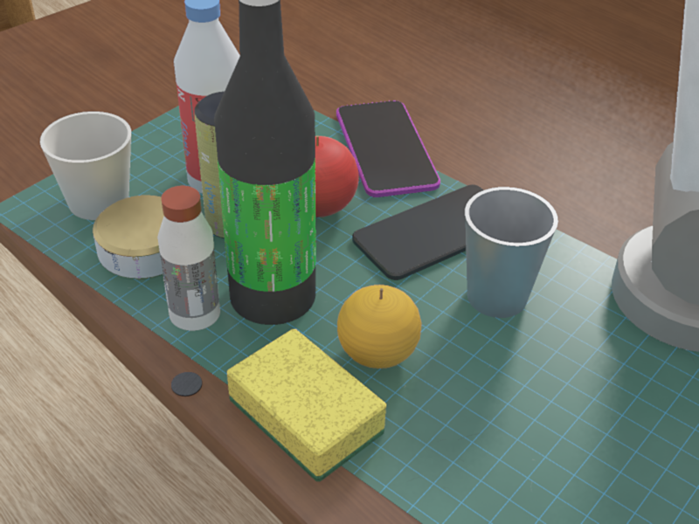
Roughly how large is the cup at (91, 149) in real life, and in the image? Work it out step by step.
Real span ≈ 9.4 cm
Opposite edges: (75, 114), (115, 202)
Span in pixels = √((115 - 75)² + (202 - 114)²) = 97 px
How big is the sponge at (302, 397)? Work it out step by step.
Real span ≈ 11.1 cm
Opposite edges: (255, 353), (359, 450)
Span in pixels = √((359 - 255)² + (450 - 353)²) = 142 px
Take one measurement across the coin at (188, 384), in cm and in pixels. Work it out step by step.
Real span ≈ 2.4 cm
Opposite edges: (171, 384), (202, 384)
Span in pixels = 202 - 171 = 31 px
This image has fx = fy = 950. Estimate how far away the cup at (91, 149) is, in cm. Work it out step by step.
Depth = focal length · real span / span in pixels = 950 · 9.4 / 97 = 92.1 cm
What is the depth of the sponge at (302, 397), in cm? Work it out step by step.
Depth = focal length · real span / span in pixels = 950 · 11.1 / 142 = 74.3 cm
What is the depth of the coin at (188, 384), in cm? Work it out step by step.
Depth = focal length · real span / span in pixels = 950 · 2.4 / 31 = 73.5 cm
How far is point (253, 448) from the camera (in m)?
0.72
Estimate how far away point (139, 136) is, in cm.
101.7
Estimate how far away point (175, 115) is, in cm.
104.8
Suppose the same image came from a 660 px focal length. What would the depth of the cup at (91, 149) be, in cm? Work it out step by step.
Depth = focal length · real span / span in pixels = 660 · 9.4 / 97 = 64.0 cm
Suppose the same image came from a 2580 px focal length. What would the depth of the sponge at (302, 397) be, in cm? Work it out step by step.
Depth = focal length · real span / span in pixels = 2580 · 11.1 / 142 = 201.7 cm
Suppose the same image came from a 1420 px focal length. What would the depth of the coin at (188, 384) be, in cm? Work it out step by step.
Depth = focal length · real span / span in pixels = 1420 · 2.4 / 31 = 109.9 cm
